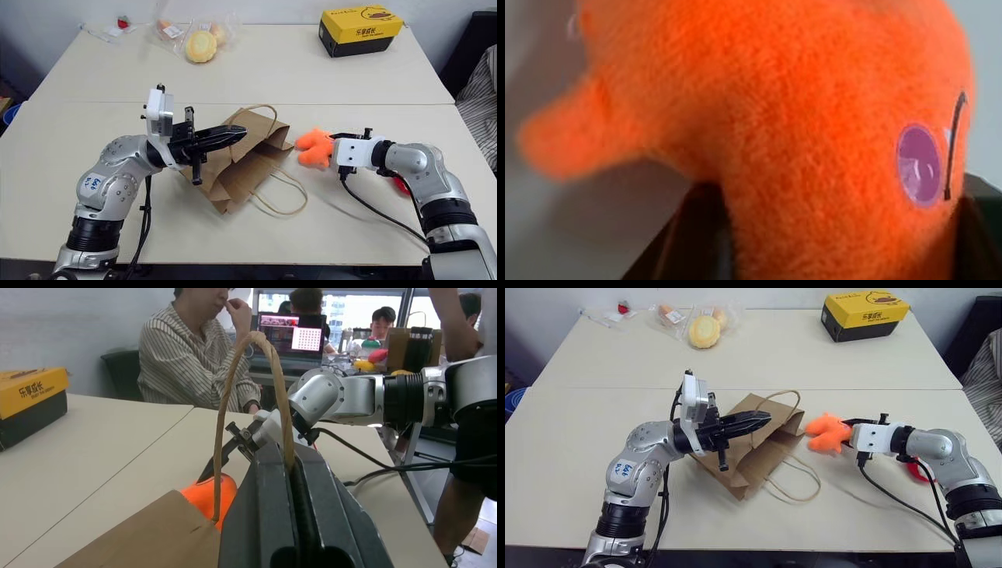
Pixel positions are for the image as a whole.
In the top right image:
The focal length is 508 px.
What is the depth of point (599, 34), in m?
0.080
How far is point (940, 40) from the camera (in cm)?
8.9
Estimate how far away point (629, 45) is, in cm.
7.7
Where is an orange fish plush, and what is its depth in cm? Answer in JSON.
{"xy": [782, 140], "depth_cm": 7.0}
